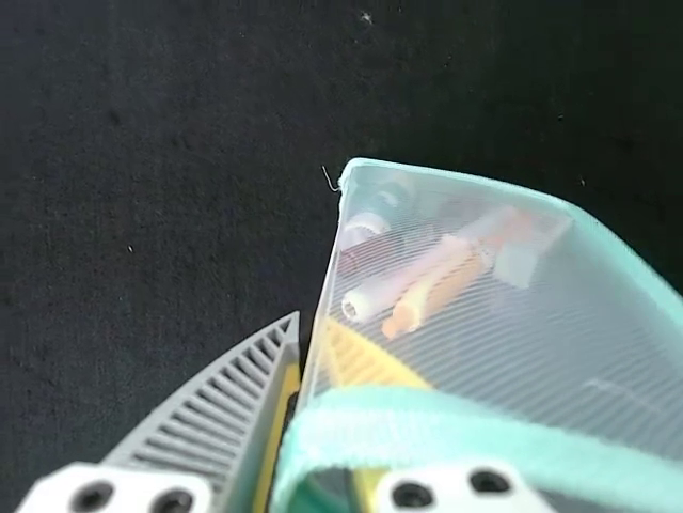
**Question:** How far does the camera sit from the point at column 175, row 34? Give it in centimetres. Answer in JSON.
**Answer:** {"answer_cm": 22.9}

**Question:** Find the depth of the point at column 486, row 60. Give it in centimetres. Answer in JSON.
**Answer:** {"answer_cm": 22.9}

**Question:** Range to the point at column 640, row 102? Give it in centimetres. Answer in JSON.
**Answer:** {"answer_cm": 23.4}

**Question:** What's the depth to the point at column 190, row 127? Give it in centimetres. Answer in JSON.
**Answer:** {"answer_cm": 23.6}

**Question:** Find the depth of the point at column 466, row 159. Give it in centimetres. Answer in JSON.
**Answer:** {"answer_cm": 23.7}

